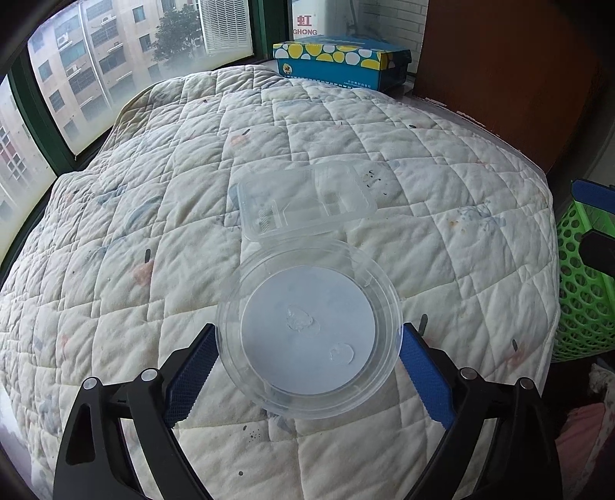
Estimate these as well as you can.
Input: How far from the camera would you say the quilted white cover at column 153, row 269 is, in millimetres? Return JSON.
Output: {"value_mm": 162}
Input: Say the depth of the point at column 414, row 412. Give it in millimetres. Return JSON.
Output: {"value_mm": 109}
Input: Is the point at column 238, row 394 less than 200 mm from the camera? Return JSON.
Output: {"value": true}
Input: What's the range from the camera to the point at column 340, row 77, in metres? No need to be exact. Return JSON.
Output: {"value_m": 0.31}
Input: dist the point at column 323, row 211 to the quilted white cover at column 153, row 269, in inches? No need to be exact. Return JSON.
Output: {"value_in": 6}
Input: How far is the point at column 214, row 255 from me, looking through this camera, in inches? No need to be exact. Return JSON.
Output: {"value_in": 7}
